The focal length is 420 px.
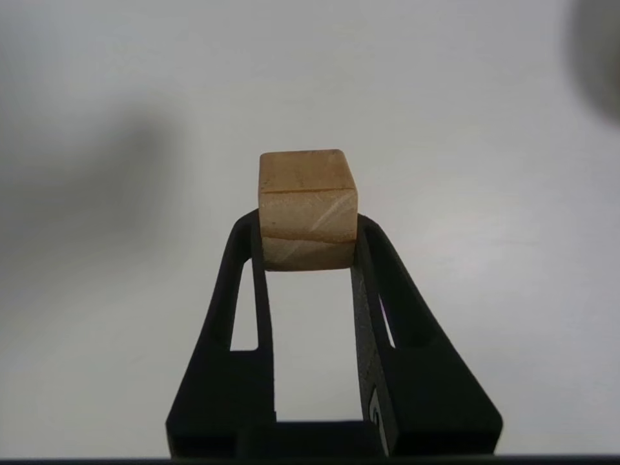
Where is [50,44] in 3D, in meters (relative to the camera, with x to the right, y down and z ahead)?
(-0.148, -0.107, 0.220)

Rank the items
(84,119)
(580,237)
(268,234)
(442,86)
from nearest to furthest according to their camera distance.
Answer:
1. (268,234)
2. (84,119)
3. (442,86)
4. (580,237)

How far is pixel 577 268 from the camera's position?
0.952ft

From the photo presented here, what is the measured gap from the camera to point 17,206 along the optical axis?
23.2 centimetres

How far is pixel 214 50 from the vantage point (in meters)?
0.234

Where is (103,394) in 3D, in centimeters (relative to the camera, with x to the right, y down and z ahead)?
(-13.6, 10.6, 26.0)

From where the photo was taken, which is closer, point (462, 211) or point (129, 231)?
point (129, 231)

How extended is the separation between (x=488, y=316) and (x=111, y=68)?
0.924ft

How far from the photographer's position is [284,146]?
25.0cm

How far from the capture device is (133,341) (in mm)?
257

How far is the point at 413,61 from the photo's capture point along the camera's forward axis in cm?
25.1

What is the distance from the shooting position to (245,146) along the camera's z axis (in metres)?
0.246

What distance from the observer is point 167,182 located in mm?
243

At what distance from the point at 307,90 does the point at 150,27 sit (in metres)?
0.096

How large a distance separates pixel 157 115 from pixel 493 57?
0.663 feet

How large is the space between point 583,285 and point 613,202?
0.056 meters

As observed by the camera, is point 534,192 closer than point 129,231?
No

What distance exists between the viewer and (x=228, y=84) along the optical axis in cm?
23.8

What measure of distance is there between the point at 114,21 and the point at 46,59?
0.147ft

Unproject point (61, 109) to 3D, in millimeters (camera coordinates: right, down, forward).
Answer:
(-144, -72, 227)

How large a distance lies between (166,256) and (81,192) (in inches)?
2.49

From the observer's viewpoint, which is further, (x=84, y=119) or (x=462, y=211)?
(x=462, y=211)

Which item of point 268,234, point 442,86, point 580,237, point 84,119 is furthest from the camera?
point 580,237
